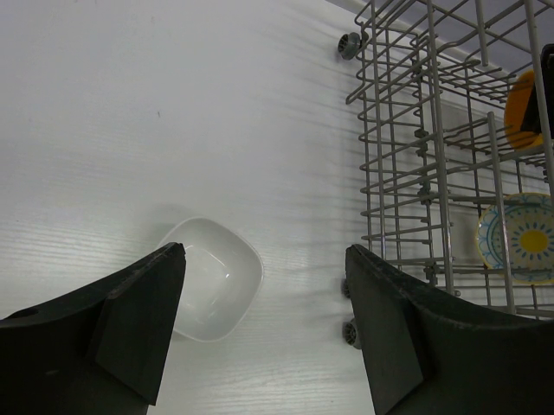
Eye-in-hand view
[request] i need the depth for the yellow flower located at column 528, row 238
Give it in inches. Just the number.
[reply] 18.6
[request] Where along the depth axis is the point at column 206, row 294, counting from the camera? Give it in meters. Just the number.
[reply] 0.344
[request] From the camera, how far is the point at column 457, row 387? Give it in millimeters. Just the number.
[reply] 62
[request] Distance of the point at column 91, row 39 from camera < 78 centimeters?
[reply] Yes
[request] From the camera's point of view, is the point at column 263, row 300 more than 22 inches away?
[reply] No
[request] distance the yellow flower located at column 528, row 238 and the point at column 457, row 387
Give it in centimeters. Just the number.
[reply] 52.0
